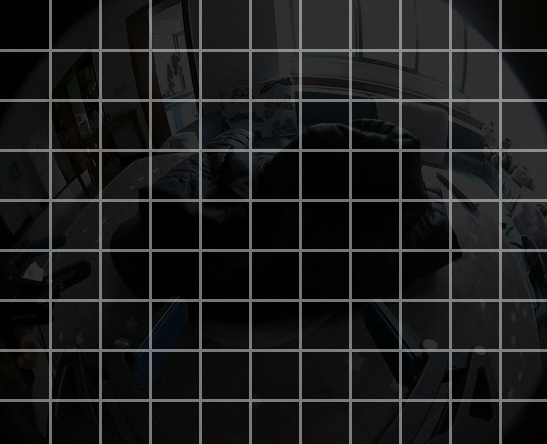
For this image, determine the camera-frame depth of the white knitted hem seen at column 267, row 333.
Approximately 200 mm.
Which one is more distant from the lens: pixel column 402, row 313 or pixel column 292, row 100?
Pixel column 292, row 100.
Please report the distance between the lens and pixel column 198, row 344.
Approximately 193 mm.
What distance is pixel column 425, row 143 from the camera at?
Approximately 1050 mm.
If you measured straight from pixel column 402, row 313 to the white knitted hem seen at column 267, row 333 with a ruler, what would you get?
Approximately 153 mm.
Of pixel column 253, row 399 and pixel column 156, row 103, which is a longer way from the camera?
Pixel column 156, row 103.
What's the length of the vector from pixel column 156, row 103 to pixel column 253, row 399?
Approximately 2456 mm.
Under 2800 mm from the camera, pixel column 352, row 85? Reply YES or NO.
YES.
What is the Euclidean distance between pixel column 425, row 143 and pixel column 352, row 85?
Approximately 707 mm.
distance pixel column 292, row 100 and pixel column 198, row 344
Approximately 1428 mm.
